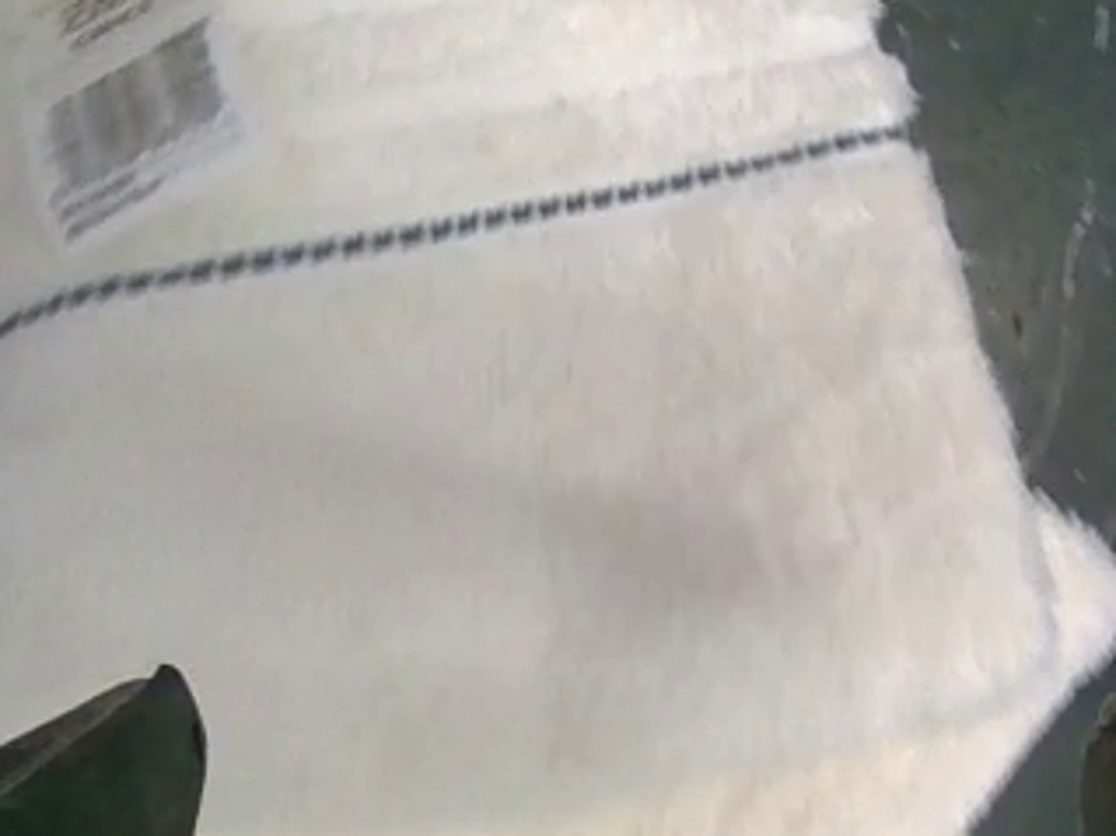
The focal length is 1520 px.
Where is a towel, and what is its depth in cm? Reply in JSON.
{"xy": [344, 225], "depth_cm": 18.5}
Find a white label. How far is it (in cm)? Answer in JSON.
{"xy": [127, 110], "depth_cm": 17.9}
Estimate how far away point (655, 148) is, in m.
0.19
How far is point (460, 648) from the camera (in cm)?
19.3
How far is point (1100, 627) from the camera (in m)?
0.25
